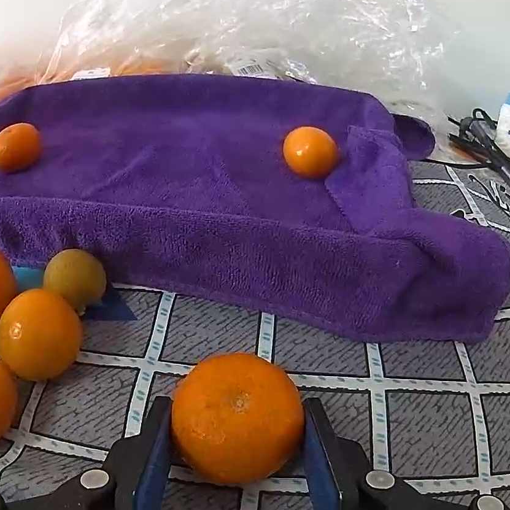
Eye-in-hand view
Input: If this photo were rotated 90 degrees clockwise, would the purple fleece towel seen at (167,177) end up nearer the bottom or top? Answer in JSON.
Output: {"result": "top"}
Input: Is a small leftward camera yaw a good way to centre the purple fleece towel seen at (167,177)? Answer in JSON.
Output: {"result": "yes"}
